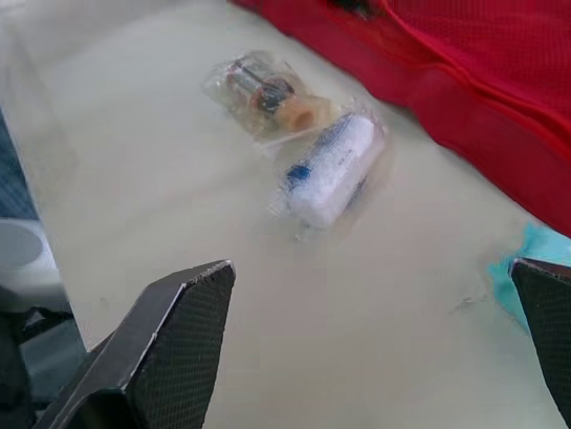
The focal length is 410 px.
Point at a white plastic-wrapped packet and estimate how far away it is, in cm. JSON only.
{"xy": [256, 84], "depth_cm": 24.4}
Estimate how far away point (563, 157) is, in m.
0.206
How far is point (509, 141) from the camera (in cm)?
22.4
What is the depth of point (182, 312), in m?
0.070
